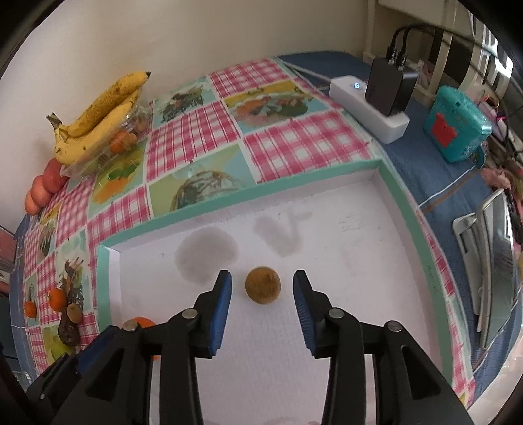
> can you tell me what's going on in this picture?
a black two-fingered gripper is held over a white tray with a green rim on a table with a checked, patterned cloth, with bananas and other fruit off to the left.
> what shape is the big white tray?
rectangular with rounded corners
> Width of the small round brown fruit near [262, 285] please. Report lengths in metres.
0.026m
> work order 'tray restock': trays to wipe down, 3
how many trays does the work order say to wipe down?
the work order says to wipe down 3 trays.
